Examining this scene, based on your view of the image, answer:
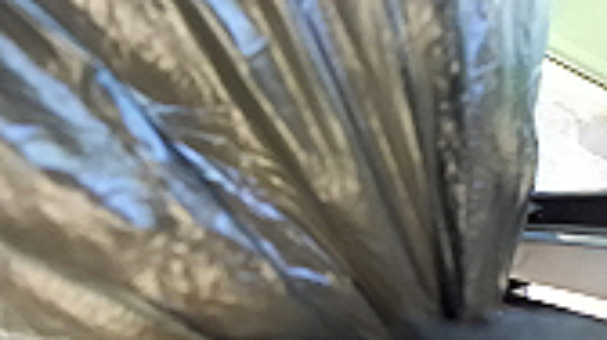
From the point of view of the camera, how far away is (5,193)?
81mm

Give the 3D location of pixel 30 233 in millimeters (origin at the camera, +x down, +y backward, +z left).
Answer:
(17, -86, 72)

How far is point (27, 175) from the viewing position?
0.085 meters

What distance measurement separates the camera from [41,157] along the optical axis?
0.284ft

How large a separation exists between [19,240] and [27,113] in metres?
0.033

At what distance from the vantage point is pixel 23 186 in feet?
0.280

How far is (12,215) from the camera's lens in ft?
0.278

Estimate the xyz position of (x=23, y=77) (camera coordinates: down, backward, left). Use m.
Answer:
(-0.024, -0.086, 0.074)

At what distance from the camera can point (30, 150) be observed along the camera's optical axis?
0.086 m

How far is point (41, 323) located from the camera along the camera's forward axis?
0.295 ft

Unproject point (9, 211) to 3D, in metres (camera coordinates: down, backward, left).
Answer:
(0.011, -0.084, 0.075)

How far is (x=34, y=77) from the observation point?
0.285 feet

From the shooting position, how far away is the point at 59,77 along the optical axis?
8.9cm
